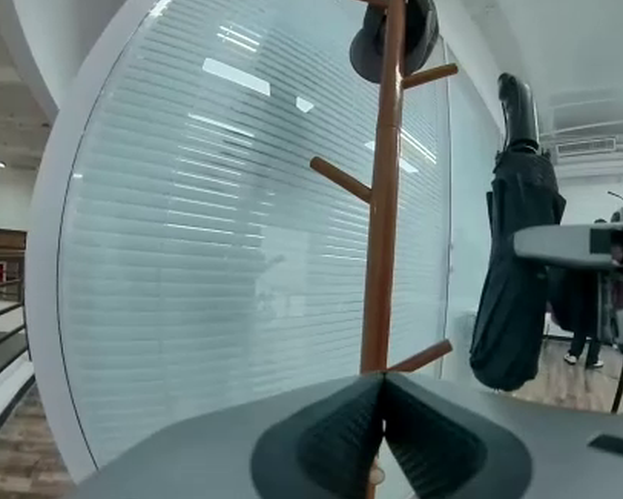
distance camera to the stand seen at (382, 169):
9.9 inches
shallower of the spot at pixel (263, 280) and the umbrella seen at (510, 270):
the umbrella seen at (510, 270)
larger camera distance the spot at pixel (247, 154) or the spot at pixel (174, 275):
the spot at pixel (247, 154)
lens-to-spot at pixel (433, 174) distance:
30.1 inches
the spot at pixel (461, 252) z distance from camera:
34.4 inches
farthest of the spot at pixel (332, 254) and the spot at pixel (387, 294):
the spot at pixel (332, 254)
